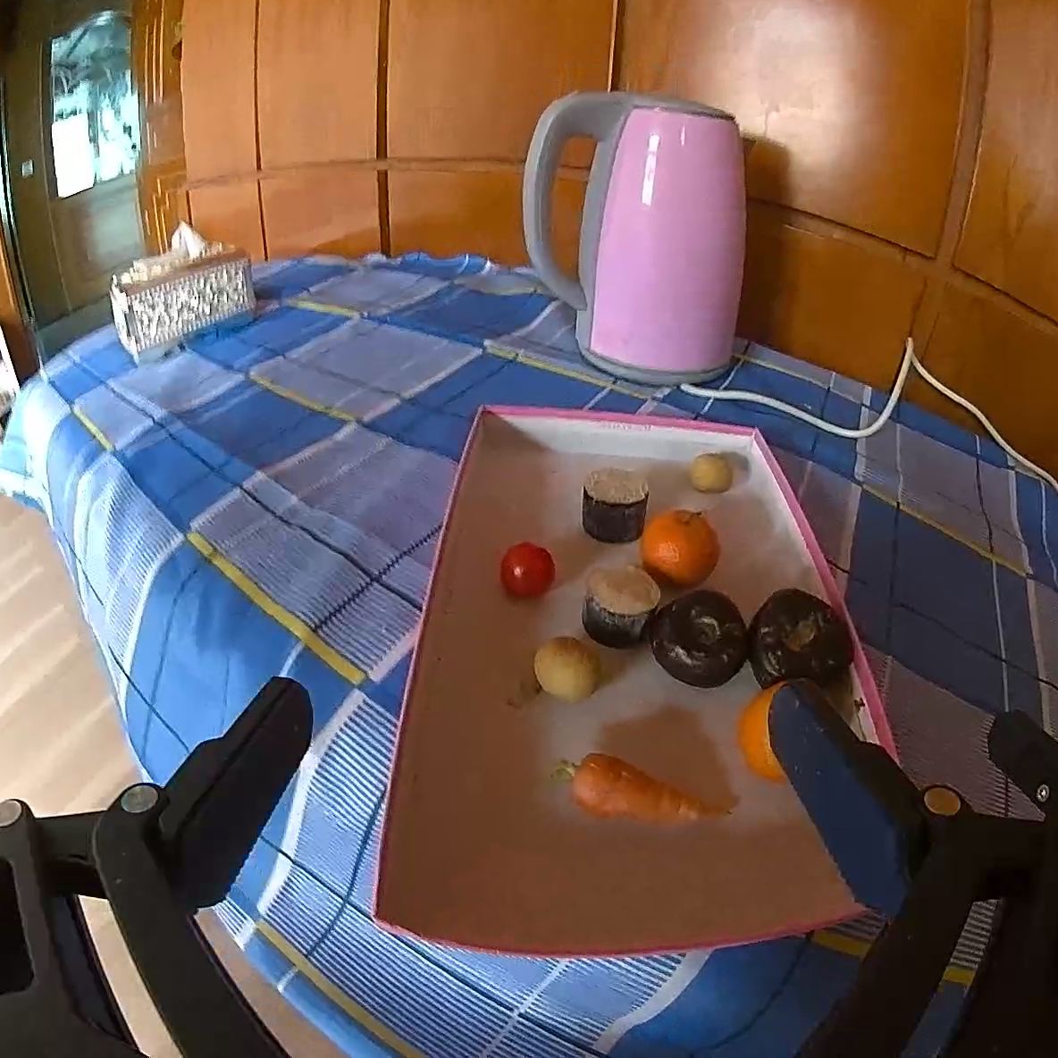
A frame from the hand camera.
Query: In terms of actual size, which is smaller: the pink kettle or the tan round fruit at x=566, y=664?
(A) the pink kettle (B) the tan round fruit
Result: (B)
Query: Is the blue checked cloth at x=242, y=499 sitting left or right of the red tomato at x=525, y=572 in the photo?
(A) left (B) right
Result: (A)
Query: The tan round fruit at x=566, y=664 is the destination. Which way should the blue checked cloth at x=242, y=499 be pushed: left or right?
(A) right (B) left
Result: (A)
